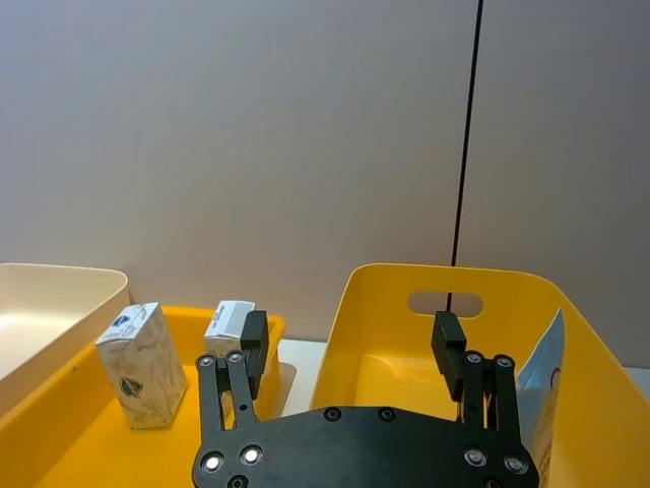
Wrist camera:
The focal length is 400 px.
### The tube at pixel x=537, y=375 or point x=354, y=127: which one is nearer the camera? Reply in plain English.
Going with the tube at pixel x=537, y=375.

### Point x=312, y=26 or point x=226, y=205: which one is nearer the camera? Reply in plain English.
Going with point x=312, y=26.

### Point x=246, y=366 or point x=479, y=187: which one is nearer the camera? Reply in plain English.
Going with point x=246, y=366.

### Point x=486, y=462 or point x=273, y=14: which one is nearer the camera? Reply in plain English.
Going with point x=486, y=462.

### Please compute the straight-line distance between point x=354, y=127 and the tube at pixel x=537, y=375. Answer in m. Reply in plain English.
About 0.284 meters, straight-line.

